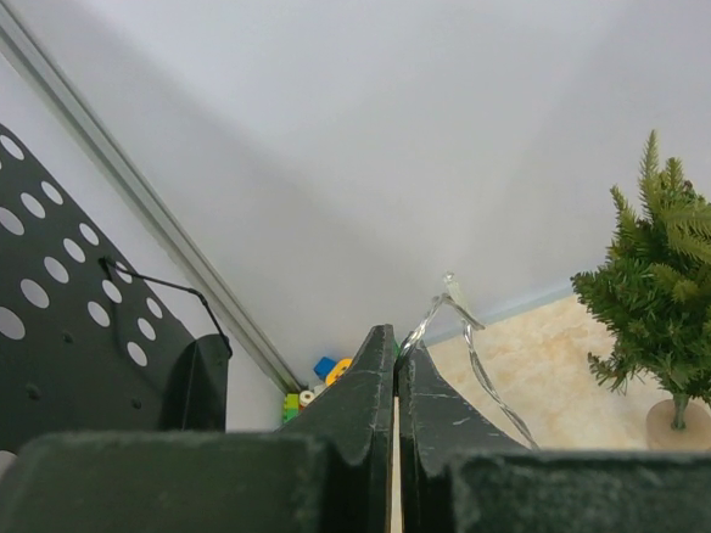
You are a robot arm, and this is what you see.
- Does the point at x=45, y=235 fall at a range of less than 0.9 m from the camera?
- yes
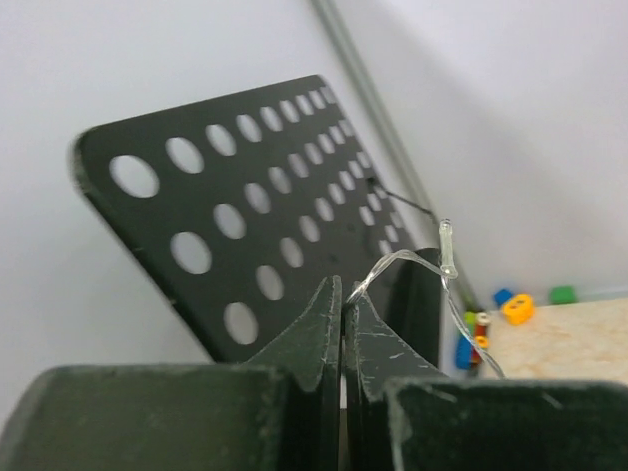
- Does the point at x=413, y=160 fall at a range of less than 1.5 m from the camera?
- yes
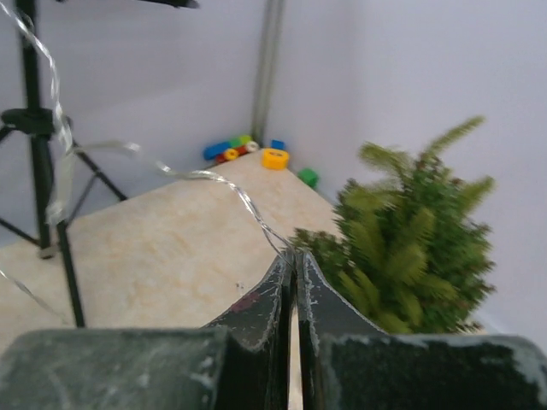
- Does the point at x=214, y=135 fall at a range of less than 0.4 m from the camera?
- no
